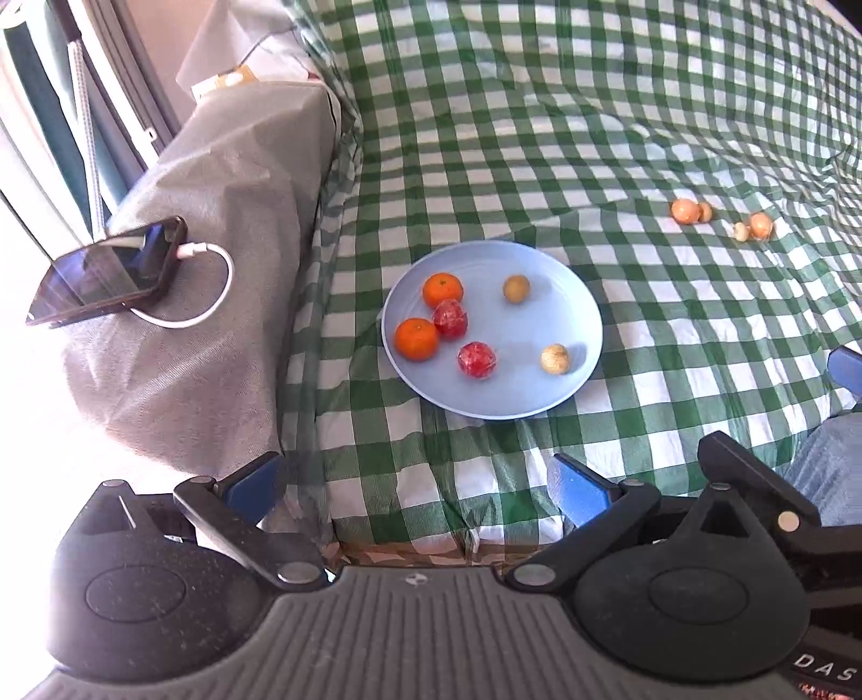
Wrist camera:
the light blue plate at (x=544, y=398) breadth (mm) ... 198
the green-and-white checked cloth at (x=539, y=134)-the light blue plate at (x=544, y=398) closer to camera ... light blue plate
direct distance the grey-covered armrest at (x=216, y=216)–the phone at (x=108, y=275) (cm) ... 10.1
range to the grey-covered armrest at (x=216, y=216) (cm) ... 28.1
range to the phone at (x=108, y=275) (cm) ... 22.2
